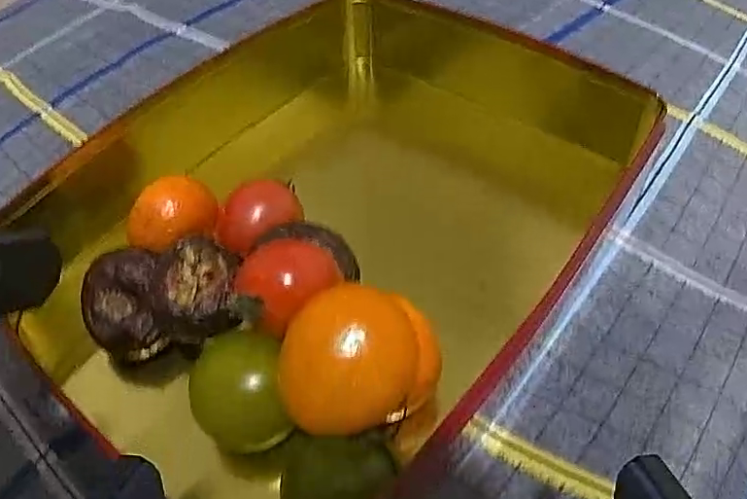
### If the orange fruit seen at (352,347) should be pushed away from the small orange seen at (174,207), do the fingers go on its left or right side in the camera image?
Left.

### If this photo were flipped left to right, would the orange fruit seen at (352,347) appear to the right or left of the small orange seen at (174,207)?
Left.

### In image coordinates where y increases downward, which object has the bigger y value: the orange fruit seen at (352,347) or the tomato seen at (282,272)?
The orange fruit.

